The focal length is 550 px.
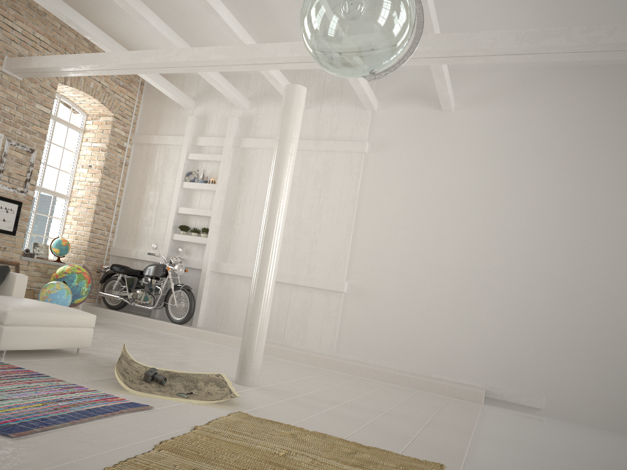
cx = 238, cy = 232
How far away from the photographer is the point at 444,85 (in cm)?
739

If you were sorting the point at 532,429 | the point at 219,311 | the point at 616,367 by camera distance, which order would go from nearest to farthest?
the point at 532,429 → the point at 616,367 → the point at 219,311

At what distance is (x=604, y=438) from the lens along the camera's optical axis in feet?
20.1

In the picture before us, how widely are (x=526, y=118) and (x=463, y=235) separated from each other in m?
1.88

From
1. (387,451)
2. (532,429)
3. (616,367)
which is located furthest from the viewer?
(616,367)

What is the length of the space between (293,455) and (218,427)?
58cm

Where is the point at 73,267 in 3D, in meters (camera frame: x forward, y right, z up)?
(8.77, -2.64, -0.56)

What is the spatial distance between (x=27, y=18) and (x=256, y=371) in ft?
20.9

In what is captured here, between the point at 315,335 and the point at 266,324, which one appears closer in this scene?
the point at 266,324

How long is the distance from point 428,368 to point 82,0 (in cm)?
741

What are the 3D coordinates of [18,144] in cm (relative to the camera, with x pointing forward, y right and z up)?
(832, -335, 133)

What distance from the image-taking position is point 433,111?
8.35 m

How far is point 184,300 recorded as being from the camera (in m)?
9.21

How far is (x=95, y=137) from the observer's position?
10.3 meters

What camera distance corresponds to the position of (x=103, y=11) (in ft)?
27.7

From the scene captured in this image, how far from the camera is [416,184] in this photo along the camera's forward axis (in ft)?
27.1

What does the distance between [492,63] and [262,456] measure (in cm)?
709

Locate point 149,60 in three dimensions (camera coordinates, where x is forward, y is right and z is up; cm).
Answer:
(678, -111, 213)

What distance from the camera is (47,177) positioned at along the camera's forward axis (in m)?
9.82

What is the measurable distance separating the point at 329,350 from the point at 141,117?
5799 mm

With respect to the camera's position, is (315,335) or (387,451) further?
(315,335)

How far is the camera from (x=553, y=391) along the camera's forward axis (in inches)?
278

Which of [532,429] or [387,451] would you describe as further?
[532,429]
